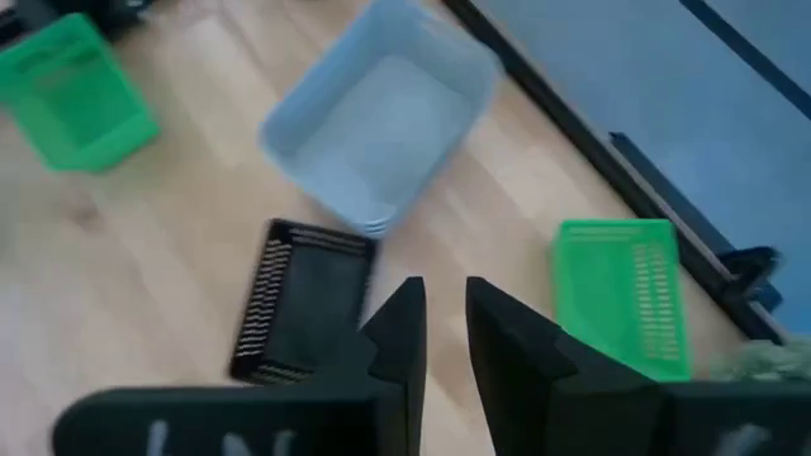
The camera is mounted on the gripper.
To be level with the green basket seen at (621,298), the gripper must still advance 28 cm.
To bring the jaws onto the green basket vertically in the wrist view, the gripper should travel 17 cm down.
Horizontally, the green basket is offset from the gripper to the right.
